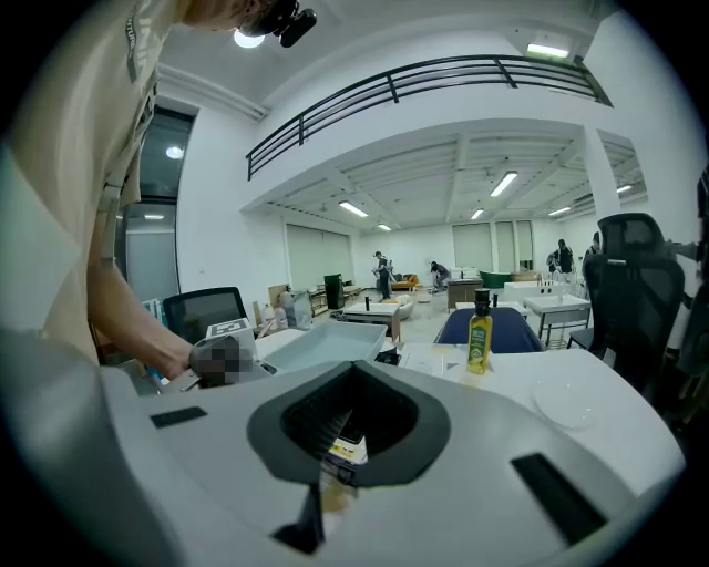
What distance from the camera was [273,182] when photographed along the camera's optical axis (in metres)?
2.370

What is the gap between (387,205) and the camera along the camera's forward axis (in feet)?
13.415

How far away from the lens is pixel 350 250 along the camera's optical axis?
249.87 inches

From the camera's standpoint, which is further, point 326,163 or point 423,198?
point 423,198

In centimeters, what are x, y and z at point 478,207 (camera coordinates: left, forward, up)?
(-354.5, 396.1, 201.1)

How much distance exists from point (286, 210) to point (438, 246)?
5.238 meters

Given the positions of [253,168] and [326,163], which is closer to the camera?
[326,163]

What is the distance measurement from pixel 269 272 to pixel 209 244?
1.402 metres

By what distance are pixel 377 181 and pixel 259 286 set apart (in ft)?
10.518

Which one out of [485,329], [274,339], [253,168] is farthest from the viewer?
[253,168]

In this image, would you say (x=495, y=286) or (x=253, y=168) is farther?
(x=495, y=286)

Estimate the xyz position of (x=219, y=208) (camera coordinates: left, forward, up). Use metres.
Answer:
(2.530, 2.501, 1.291)

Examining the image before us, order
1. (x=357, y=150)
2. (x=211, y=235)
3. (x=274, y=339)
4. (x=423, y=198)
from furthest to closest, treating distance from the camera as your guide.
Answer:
(x=423, y=198)
(x=211, y=235)
(x=357, y=150)
(x=274, y=339)

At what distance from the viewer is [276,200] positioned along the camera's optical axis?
11.133ft

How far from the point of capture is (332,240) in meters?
5.582

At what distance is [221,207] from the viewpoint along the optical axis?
99.01 inches

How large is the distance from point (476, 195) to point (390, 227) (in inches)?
125.38

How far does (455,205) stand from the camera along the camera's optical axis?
154.98 inches

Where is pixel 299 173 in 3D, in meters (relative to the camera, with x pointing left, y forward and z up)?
(0.783, 2.088, 1.482)

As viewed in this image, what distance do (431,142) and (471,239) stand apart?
482.0cm

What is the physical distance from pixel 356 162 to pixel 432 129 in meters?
1.282

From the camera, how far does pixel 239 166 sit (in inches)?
106.64

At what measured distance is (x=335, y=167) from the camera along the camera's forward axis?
225.4cm
